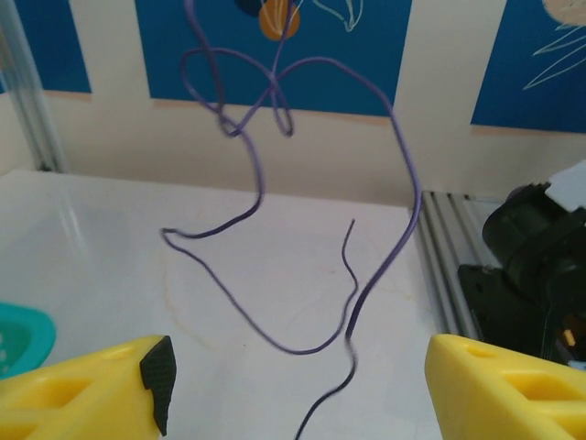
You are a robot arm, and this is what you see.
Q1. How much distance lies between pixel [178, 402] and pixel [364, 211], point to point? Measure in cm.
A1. 38.2

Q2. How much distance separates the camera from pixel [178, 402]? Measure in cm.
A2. 29.7

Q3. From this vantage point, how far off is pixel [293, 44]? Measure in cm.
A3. 54.7

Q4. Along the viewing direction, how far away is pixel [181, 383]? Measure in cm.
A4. 31.2

